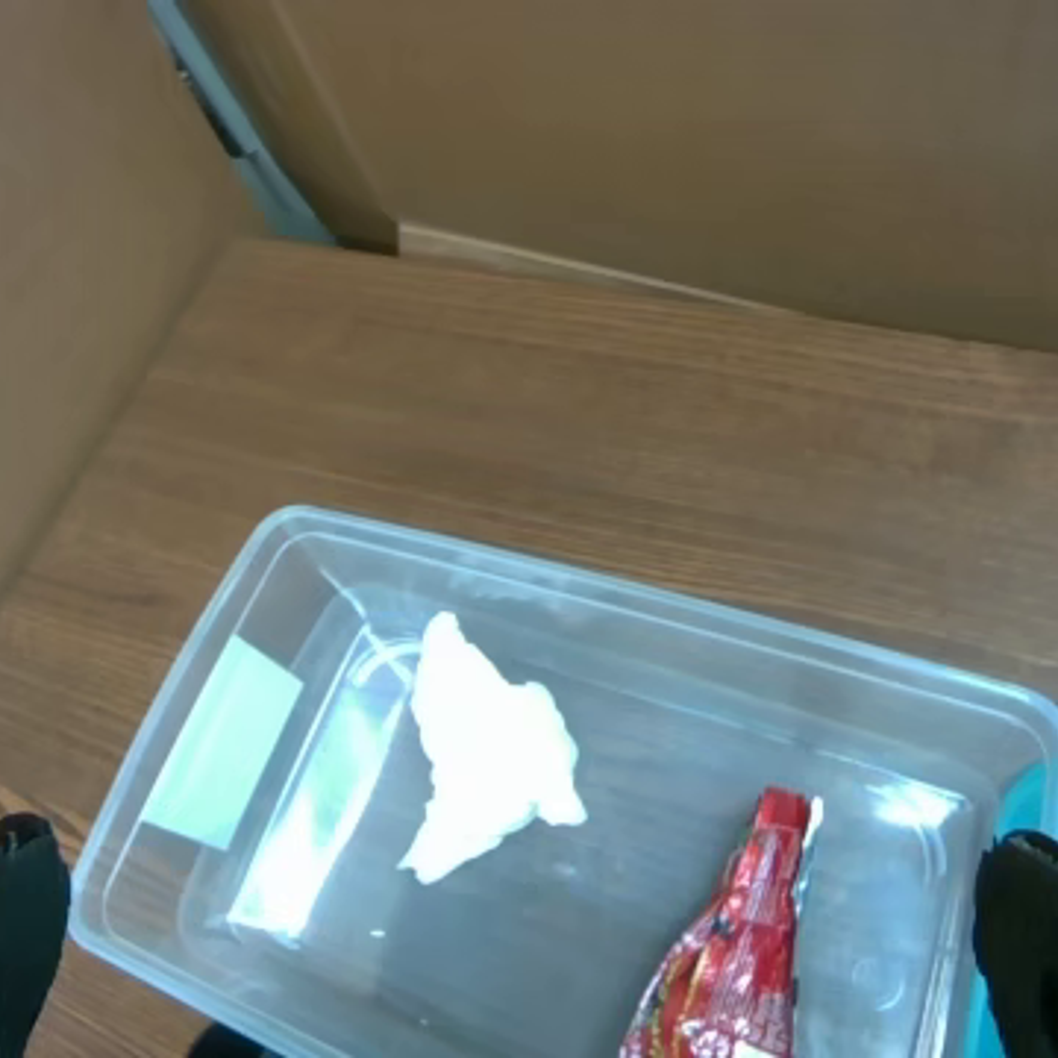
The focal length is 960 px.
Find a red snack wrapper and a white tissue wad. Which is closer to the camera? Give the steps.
Red snack wrapper: pixel (721, 988), depth: about 34.7 cm
White tissue wad: pixel (495, 736), depth: about 39.3 cm
Comparison: 34.7 < 39.3
Closer to the camera: red snack wrapper
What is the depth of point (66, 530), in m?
0.579
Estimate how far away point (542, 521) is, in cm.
50.3
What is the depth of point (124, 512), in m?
0.576
